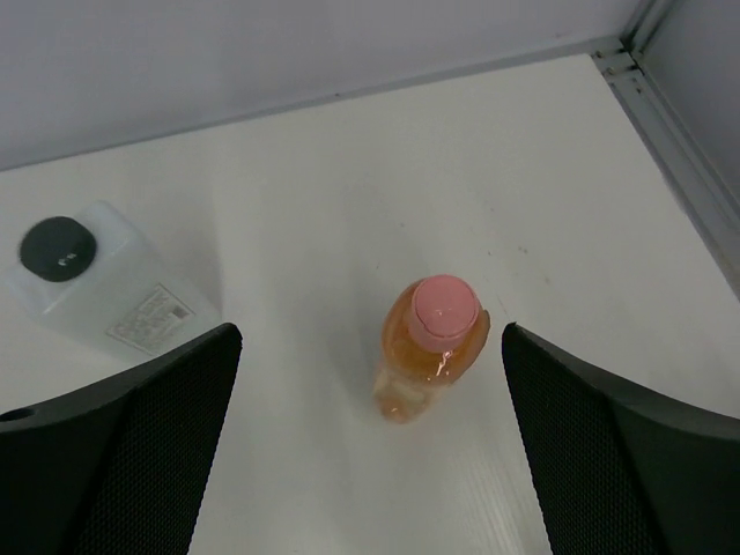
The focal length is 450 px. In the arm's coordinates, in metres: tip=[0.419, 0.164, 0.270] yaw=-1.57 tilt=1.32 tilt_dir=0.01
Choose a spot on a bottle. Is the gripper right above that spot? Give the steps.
Bottle: pixel (435, 328)
Going straight down, the gripper lands at: (388, 426)
Gap right in the image ≈ 0.026 m
Gap up in the image ≈ 0.018 m
Image right, in the arm's axes = (cos(yaw), sin(yaw)) = (cos(-1.57), sin(-1.57)) = (0.001, -1.000)
Image up, in the arm's axes = (-sin(yaw), cos(yaw)) = (1.000, 0.001)
Move = gap right × image right + gap up × image up = 0.026 × (0.001, -1.000) + 0.018 × (1.000, 0.001) = (0.018, -0.026) m
New position = tip + move = (0.419, 0.164) + (0.018, -0.026) = (0.437, 0.138) m
Length of the move = √(0.018² + (-0.026)²) = 0.032 m
Lined up (within 0.02 m)? 0.032 ≥ 0.02, so no
